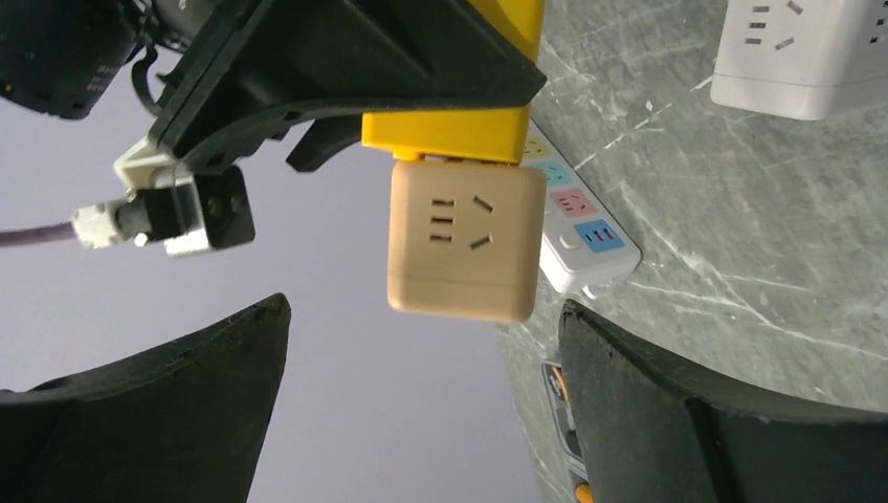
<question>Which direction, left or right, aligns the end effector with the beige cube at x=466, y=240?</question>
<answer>right</answer>
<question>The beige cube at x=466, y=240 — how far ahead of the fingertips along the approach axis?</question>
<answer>2.7 centimetres</answer>
